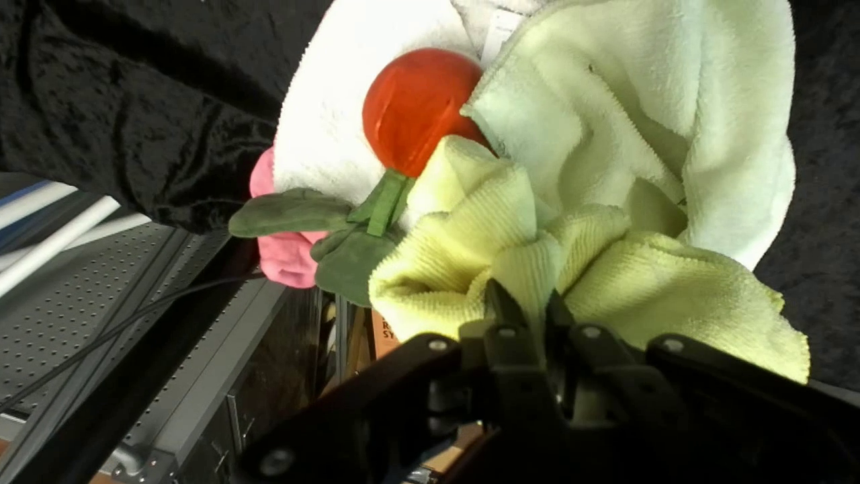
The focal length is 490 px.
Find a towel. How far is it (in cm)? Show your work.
Location: (631, 101)
Edges: (484, 134), (785, 134)
Span in the image = 785 - 484 = 301 px
Real span ≈ 14.1 cm
Depth = focal length × real span / span in the image = 490 × 14.1 / 301 = 23.0 cm
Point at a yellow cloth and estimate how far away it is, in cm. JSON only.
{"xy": [643, 284], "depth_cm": 16.5}
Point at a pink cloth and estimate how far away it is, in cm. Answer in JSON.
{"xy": [287, 266], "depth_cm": 35.5}
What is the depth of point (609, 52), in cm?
23.8
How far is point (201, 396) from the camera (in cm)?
95.5
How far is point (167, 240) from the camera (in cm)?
103.3
